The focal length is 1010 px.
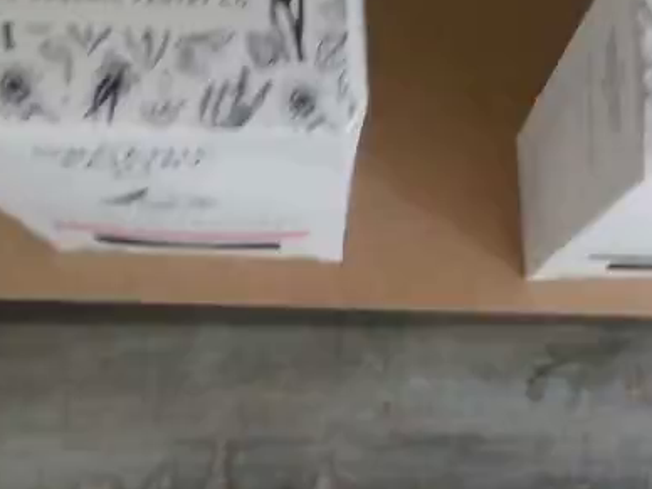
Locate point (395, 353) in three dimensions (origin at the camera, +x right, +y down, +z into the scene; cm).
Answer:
(3.5, 5.4, 50.0)

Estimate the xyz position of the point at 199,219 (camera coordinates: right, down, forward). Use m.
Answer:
(-0.043, -0.008, 0.347)

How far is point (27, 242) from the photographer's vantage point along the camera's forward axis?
17.33 inches

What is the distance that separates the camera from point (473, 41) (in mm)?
454

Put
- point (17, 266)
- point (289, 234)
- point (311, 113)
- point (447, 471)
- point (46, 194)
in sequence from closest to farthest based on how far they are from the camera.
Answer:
point (311, 113), point (46, 194), point (289, 234), point (17, 266), point (447, 471)

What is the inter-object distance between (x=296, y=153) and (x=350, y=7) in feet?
0.138

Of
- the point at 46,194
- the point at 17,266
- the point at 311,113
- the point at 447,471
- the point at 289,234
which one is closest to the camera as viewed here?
the point at 311,113

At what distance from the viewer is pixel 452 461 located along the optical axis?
48.8cm

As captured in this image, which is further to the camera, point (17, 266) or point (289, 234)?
point (17, 266)

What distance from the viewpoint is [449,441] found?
490mm

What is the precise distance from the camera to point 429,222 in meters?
0.441

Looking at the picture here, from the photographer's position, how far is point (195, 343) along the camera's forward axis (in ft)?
1.646

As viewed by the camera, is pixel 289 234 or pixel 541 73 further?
pixel 541 73

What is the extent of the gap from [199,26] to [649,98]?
0.382ft

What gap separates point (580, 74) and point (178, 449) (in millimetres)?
275

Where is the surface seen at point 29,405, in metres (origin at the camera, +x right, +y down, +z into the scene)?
(-0.141, 0.077, 0.495)

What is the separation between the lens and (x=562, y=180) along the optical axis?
1.152ft

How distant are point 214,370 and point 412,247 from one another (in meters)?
0.125

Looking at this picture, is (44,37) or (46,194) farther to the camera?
(46,194)

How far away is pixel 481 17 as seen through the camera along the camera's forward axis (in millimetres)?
455

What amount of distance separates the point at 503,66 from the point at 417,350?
0.145 metres

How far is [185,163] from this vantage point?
28.7cm

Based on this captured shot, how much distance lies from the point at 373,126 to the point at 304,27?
0.190m
